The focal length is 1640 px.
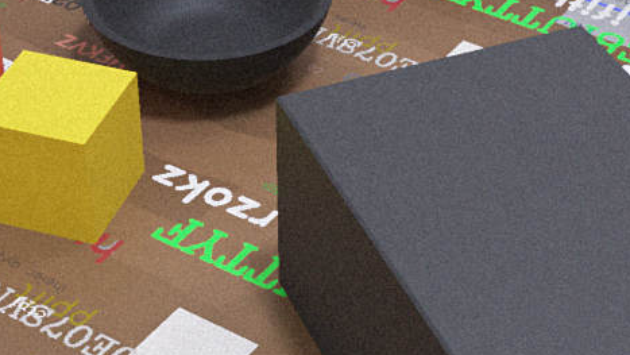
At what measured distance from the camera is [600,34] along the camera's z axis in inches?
21.58

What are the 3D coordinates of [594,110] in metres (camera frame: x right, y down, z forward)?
(0.069, -0.017, 0.407)

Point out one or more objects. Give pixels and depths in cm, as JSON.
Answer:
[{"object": "block", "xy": [57, 146], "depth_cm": 44.5}, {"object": "box", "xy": [545, 293], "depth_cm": 35.4}]

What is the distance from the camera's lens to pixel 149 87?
52.4 centimetres

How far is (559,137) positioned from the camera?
0.40 m

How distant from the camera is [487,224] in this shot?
0.37m

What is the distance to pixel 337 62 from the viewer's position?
53.5cm

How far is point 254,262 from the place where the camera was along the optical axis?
1.502 ft

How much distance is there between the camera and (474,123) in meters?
0.40

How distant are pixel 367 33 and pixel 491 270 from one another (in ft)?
0.66

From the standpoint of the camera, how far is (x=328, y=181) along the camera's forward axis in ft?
1.27

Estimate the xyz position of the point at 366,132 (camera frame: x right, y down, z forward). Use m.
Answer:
(0.012, -0.011, 0.399)
